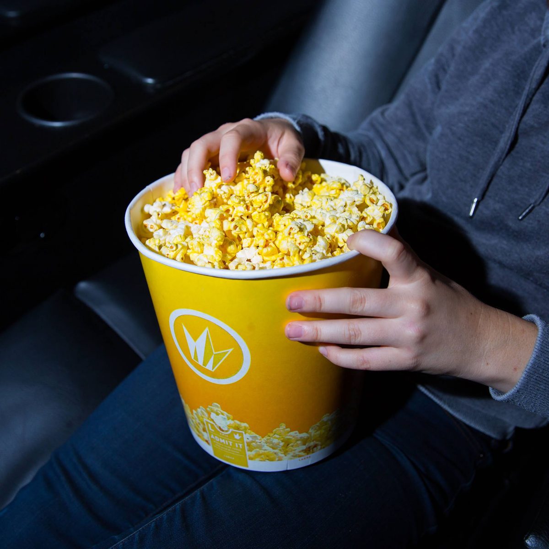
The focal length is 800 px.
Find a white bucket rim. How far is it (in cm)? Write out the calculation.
Pixel: (262, 272)
Opposite edges: (137, 248), (396, 211)
Span in the image = √((396 - 137)² + (248 - 211)²) = 262 px
Real span ≈ 16.2 cm
Distance = focal length · real span / span in the image = 800 · 16.2 / 262 = 49.5 cm
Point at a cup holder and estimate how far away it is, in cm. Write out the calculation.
Pixel: (64, 99)
Opposite edges: (17, 105), (112, 92)
Span in the image = √((112 - 17)² + (105 - 92)²) = 96 px
Real span ≈ 10.4 cm
Distance = focal length · real span / span in the image = 800 · 10.4 / 96 = 86.7 cm
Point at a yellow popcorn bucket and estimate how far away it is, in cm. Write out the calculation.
Pixel: (252, 348)
Opposite edges: (171, 175), (294, 467)
Span in the image = √((294 - 171)² + (467 - 175)²) = 317 px
Real span ≈ 21.3 cm
Distance = focal length · real span / span in the image = 800 · 21.3 / 317 = 53.8 cm
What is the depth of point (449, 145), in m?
0.677
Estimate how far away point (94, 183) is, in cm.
87.0
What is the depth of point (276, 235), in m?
0.522
